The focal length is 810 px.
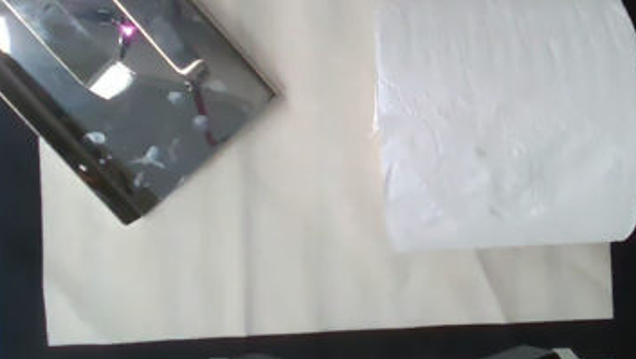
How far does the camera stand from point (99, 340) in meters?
0.445

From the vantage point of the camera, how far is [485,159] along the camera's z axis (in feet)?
1.043

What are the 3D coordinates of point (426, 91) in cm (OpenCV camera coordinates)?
(4.3, -3.5, 31.9)

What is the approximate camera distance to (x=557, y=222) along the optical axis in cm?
33.1

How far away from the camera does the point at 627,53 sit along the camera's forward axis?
311 mm

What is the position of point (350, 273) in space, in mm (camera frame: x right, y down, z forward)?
(17, 49, 432)

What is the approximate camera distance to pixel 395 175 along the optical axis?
323mm

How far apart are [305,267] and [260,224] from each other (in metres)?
0.033

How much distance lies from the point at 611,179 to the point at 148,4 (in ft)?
0.818

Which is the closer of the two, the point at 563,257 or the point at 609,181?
the point at 609,181

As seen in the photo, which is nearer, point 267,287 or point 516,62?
point 516,62

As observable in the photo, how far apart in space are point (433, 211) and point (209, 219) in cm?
14.9

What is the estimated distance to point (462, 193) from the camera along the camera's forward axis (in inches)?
12.77

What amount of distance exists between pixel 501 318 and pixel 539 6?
175 mm

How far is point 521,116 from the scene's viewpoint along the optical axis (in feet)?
1.031

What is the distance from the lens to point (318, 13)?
0.426m

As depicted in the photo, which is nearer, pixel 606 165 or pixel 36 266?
pixel 606 165

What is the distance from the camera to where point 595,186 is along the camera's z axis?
0.319 metres

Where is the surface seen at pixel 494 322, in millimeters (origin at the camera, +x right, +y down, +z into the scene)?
(93, 75, 427)

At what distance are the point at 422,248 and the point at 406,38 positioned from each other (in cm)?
9.2
